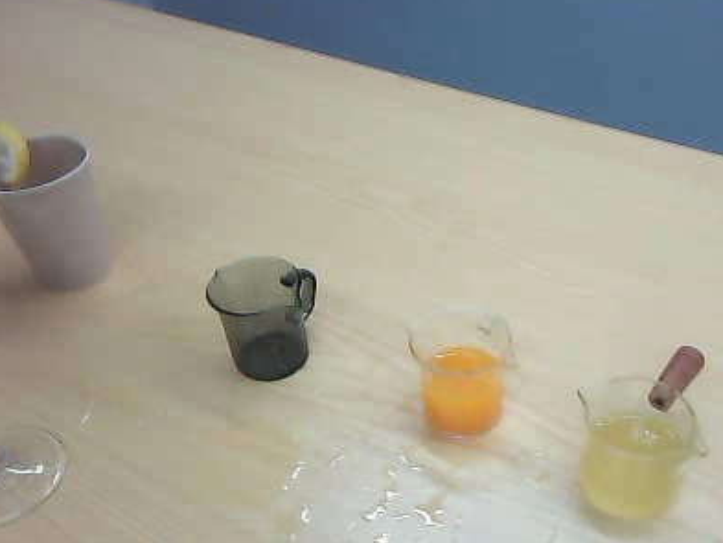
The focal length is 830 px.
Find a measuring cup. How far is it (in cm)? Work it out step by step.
Location: (639, 444)
Endpoints: (641, 377), (643, 517)
Apparent size = sqrt((643 - 641)**2 + (517 - 377)**2) = 140 px
True size ~ 8.2 cm
Depth = focal length * true size / apparent size = 830 * 8.2 / 140 = 48.6 cm
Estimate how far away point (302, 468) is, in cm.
49.6
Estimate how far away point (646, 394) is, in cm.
48.9
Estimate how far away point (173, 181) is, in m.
0.722
